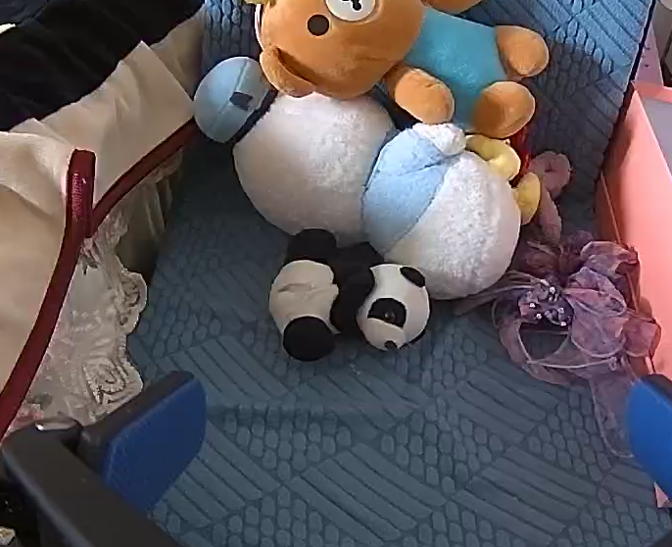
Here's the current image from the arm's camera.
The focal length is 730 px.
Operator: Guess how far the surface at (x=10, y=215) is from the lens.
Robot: Around 384 mm
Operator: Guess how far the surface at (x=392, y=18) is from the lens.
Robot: Around 489 mm
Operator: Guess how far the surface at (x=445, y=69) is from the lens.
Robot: Around 514 mm
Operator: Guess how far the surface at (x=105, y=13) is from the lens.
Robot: Around 513 mm
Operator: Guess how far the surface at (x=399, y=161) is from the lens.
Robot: Around 503 mm
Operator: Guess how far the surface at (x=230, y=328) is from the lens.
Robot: Around 515 mm
